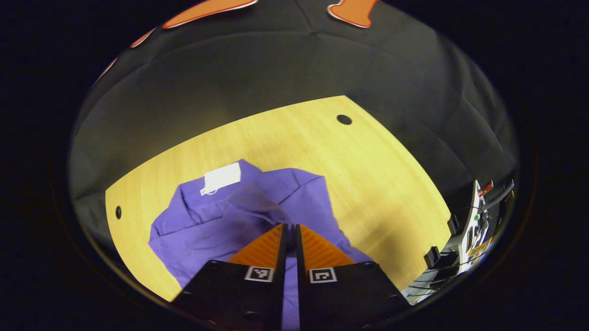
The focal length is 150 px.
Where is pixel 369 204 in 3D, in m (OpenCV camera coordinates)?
(0.185, 0.106, 0.322)

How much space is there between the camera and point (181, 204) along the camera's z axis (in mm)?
273

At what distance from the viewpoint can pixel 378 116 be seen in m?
0.561

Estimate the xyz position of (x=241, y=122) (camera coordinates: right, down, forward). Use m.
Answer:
(-0.167, -0.154, 0.433)

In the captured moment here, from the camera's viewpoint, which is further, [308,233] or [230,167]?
[230,167]

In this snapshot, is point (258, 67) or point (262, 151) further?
point (262, 151)

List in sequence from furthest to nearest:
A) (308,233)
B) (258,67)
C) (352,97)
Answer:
(352,97) → (258,67) → (308,233)

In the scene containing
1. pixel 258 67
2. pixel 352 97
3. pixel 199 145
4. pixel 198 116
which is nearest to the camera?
pixel 258 67

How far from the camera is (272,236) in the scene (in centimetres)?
11.8

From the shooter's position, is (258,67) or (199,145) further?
(199,145)

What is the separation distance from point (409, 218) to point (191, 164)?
0.636 meters

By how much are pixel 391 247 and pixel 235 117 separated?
592 millimetres

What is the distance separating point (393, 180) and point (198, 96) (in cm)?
56.1

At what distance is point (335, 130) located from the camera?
0.448 metres

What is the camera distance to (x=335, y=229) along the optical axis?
262 mm

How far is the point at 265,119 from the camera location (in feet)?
1.469

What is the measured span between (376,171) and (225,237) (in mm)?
421

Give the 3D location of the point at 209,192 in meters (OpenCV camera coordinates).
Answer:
(-0.199, 0.072, 0.306)

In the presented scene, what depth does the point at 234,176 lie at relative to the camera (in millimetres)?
333

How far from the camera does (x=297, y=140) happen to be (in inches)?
16.32

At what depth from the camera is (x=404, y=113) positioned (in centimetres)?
46.2

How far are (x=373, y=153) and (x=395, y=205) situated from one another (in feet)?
0.625

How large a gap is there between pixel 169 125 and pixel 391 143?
0.682m
